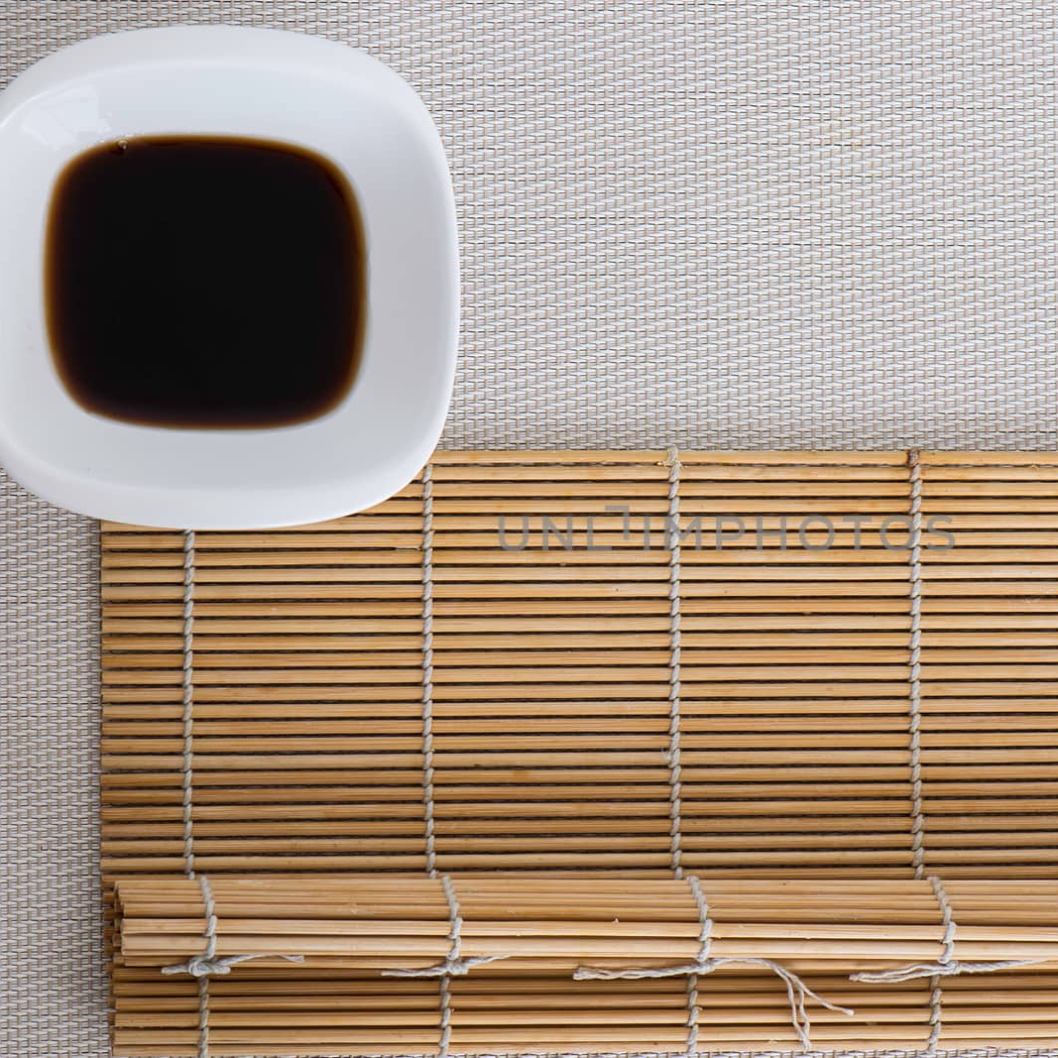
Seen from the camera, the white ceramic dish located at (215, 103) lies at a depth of 0.44 meters.
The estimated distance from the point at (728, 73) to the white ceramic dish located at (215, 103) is 0.12 meters.
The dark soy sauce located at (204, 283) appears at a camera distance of 0.44 meters.
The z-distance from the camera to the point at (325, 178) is 0.44 meters.
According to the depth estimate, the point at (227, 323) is 0.44 meters from the camera.
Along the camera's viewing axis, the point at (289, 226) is 0.45 meters out.
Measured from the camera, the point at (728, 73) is 0.49 meters away.
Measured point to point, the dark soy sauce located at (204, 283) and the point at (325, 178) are 0.03 meters apart.
